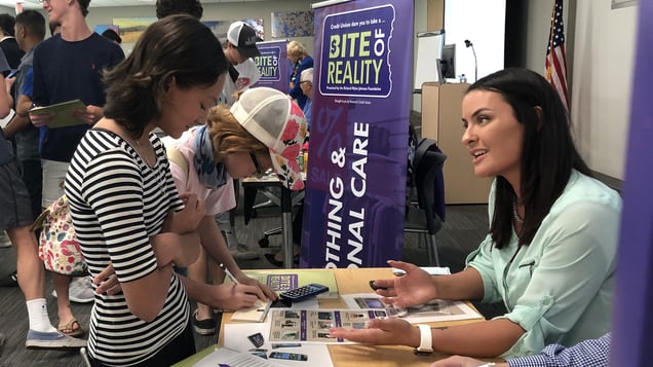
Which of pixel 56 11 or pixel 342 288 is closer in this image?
pixel 342 288

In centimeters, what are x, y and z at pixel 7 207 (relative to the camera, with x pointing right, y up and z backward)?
(-151, -11, -258)

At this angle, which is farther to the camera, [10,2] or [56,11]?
[10,2]

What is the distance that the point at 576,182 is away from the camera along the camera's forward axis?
4.22 feet

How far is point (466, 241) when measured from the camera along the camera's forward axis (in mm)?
4543

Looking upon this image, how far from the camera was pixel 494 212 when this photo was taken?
154cm

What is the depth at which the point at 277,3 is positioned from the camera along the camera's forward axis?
1360 cm

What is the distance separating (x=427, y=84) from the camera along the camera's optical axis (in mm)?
6027

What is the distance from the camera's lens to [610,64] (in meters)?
3.38

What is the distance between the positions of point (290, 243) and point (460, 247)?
176cm

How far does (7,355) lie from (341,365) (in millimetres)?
2288

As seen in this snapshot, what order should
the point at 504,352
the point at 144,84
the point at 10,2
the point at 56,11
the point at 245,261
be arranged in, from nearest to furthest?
the point at 144,84 → the point at 504,352 → the point at 56,11 → the point at 245,261 → the point at 10,2

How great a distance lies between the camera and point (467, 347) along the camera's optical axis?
3.88ft

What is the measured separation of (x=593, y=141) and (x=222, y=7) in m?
11.7

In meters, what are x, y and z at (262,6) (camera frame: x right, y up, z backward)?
(-1.61, 4.43, -13.70)

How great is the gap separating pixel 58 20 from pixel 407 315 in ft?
6.95

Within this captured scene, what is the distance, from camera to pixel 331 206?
9.08 feet

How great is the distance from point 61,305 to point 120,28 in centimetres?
1278

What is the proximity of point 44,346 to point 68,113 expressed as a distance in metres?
1.16

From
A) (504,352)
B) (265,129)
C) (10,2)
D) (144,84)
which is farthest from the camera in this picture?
(10,2)

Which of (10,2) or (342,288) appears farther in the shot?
(10,2)

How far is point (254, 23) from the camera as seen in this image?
1370cm

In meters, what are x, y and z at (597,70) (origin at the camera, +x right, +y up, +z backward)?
(1.78, 0.74, -3.60)
